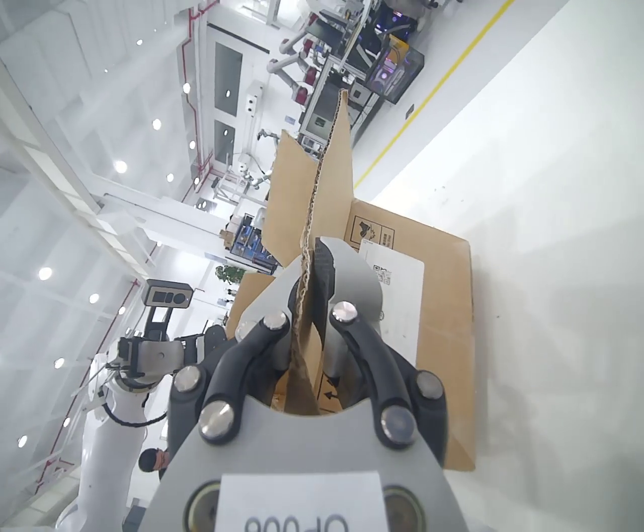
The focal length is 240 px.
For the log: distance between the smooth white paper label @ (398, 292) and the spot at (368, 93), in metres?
It comes to 3.559 m.

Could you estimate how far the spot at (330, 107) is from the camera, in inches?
The camera is 135.3 in from the spot at (330, 107).

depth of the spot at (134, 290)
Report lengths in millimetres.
That's 6005 mm.

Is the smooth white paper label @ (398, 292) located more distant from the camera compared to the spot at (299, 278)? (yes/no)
yes

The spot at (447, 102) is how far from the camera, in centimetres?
It's about 164.4 cm away.

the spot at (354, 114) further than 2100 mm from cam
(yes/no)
yes

